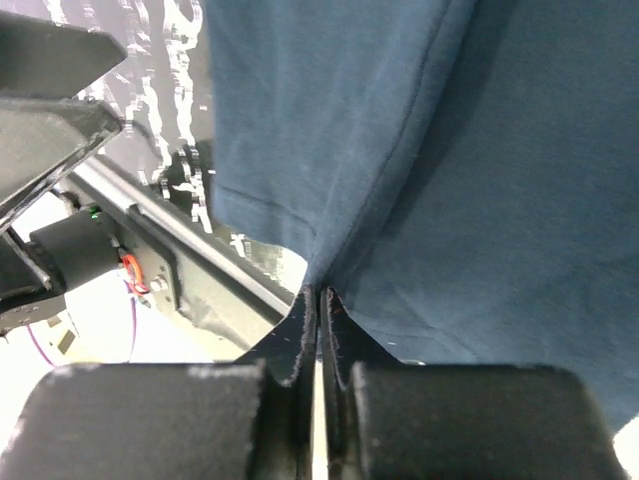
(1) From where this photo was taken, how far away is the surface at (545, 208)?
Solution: 127 mm
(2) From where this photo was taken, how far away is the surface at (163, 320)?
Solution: 419 mm
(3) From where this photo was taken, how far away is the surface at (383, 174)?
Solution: 155 mm
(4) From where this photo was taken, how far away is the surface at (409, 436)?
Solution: 30 mm
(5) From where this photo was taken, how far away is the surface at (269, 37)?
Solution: 170 mm
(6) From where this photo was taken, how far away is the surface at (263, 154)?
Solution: 204 mm
